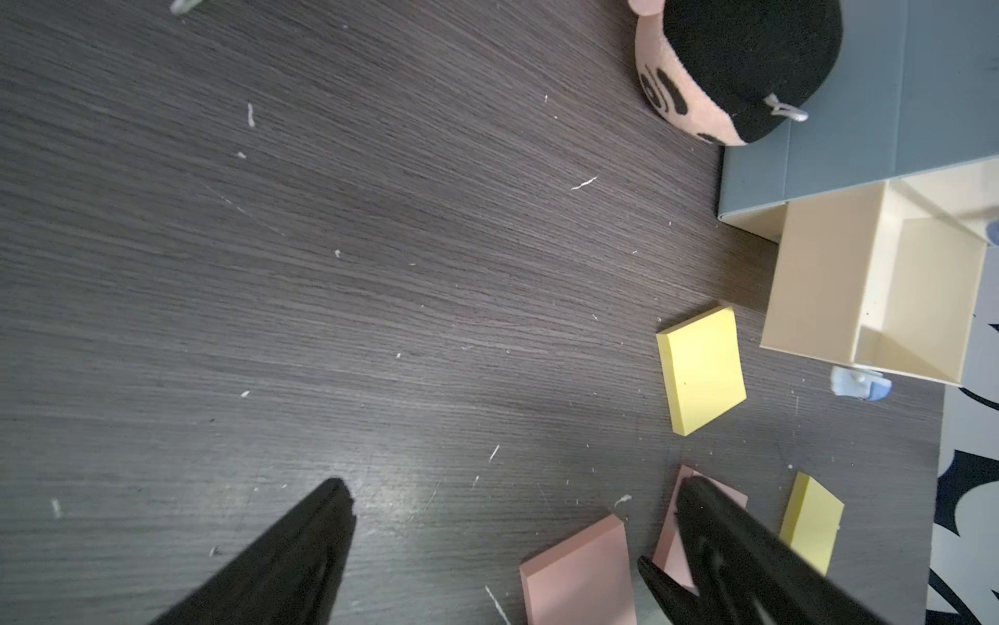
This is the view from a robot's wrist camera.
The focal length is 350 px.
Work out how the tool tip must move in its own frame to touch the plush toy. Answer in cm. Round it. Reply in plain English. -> I can touch the plush toy with my fingertips by moving 12 cm right, 11 cm up and 16 cm forward.
